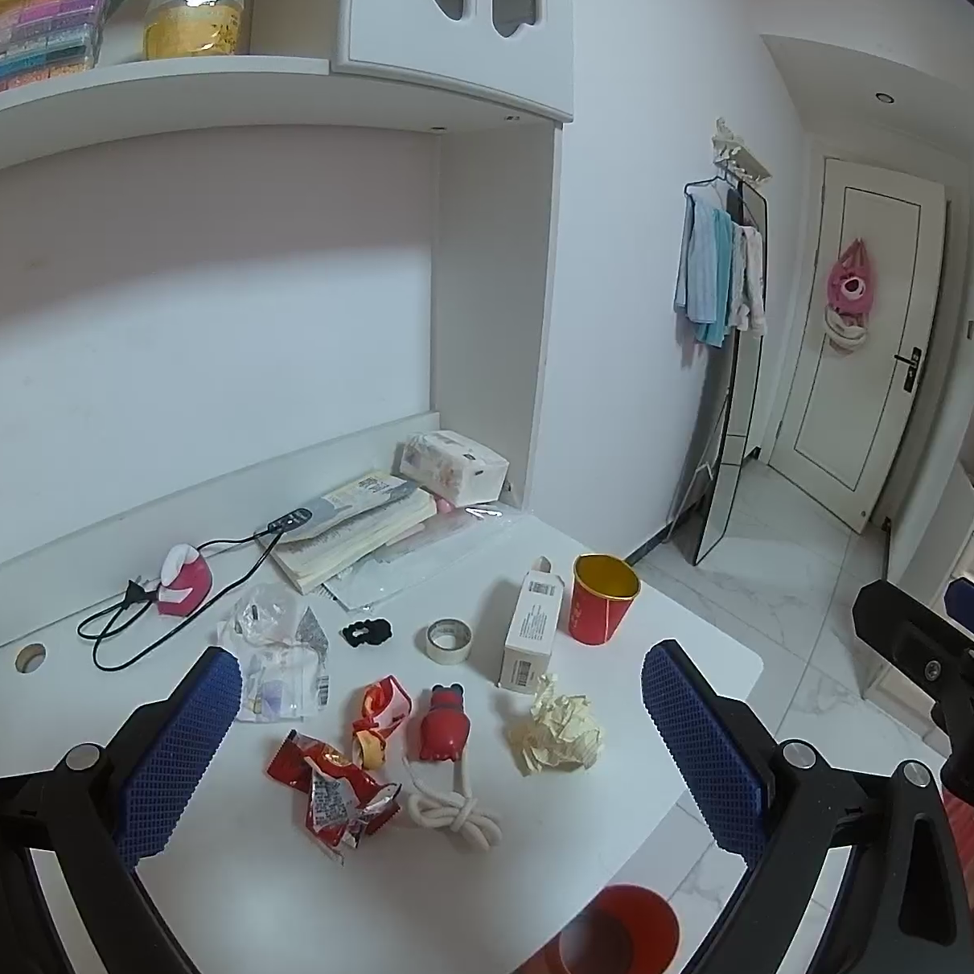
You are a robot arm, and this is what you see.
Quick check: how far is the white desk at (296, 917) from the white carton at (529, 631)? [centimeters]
About 31.7 cm.
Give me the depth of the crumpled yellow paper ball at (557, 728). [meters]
About 0.358 m.
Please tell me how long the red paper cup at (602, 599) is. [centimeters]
About 9.6 cm.
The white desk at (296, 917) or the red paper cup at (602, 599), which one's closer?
The white desk.
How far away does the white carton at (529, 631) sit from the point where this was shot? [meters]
About 0.436 m.
